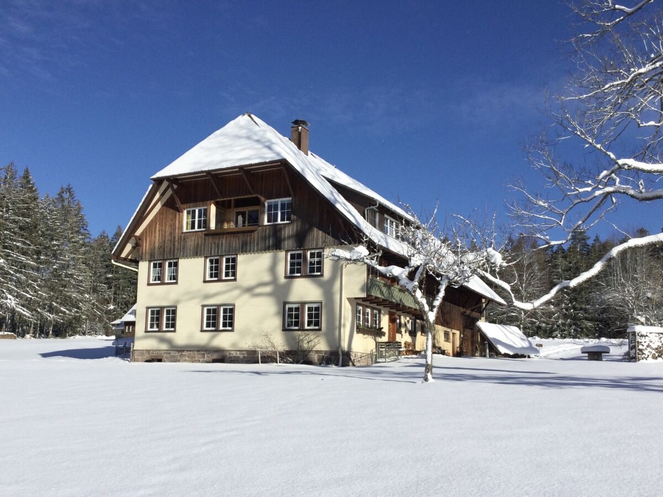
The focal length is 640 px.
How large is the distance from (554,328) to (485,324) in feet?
70.7

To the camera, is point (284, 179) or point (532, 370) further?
point (284, 179)

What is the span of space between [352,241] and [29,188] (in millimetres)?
48405

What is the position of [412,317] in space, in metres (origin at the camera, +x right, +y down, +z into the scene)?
(4.38, 3.75, 34.88)

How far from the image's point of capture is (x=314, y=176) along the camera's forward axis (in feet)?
95.3

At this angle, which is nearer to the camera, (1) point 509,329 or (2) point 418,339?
(2) point 418,339

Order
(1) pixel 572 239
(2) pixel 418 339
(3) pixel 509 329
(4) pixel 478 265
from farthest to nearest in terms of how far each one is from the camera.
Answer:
(3) pixel 509 329
(2) pixel 418 339
(4) pixel 478 265
(1) pixel 572 239

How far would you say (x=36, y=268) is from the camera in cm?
6128

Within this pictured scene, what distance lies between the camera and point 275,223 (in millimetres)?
29656

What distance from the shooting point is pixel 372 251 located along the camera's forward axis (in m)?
27.0

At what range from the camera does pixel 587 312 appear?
59.2 metres

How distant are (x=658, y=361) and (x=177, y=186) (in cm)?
2332

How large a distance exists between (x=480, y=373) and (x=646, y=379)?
15.7ft

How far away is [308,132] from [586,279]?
26.5m

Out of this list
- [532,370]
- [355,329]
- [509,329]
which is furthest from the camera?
[509,329]

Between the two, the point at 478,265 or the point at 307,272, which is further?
the point at 307,272

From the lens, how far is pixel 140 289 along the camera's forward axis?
32812mm

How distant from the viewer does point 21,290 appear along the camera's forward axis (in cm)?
5662

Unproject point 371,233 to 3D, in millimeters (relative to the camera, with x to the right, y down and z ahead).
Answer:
(1526, -566, 24891)

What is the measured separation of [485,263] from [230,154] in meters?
17.5

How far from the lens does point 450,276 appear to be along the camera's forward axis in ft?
57.1

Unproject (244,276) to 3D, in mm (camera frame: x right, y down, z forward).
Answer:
(-4074, 1332, 30156)

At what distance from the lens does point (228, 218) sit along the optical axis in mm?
31891
